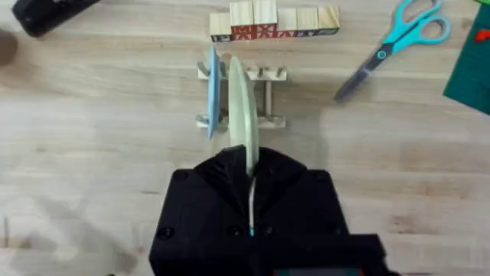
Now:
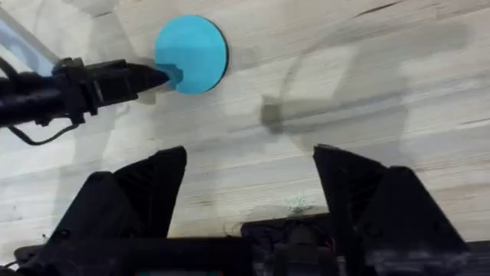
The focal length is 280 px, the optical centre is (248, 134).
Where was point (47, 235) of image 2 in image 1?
out of view
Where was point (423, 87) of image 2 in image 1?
out of view
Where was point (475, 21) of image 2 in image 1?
out of view
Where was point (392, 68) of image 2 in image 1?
out of view
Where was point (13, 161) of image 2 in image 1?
out of view
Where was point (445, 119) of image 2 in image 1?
out of view
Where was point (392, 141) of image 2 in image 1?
out of view
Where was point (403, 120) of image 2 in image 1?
out of view
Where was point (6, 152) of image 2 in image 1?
out of view
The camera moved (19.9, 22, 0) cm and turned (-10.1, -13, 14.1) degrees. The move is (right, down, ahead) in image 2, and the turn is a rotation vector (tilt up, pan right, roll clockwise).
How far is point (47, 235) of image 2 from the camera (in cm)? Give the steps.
Same point in image 1: out of view, so can't triangulate
Depth ≈ 56.4 cm
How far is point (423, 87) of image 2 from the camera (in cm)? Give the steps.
Same point in image 1: out of view, so can't triangulate
Depth ≈ 37.1 cm
